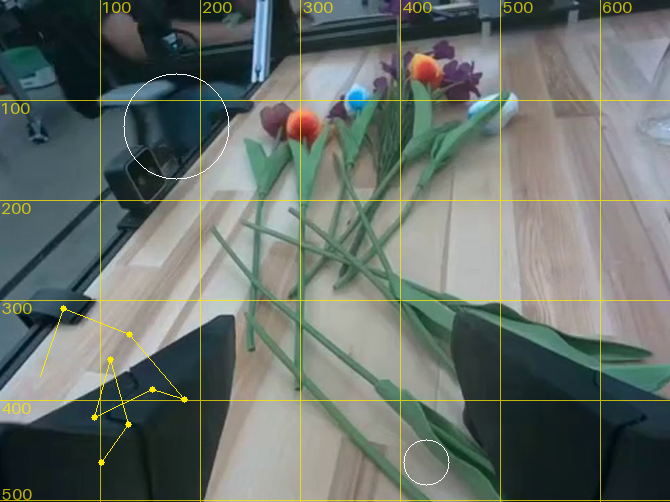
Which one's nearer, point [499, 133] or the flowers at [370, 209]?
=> the flowers at [370, 209]
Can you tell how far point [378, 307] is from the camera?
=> 0.291 m
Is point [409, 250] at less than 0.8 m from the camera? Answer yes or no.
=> yes
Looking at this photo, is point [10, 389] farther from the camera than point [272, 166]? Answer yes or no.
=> no
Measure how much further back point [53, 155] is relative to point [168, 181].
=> 2.386 m
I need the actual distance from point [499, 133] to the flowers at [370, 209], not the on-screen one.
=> 0.161 m
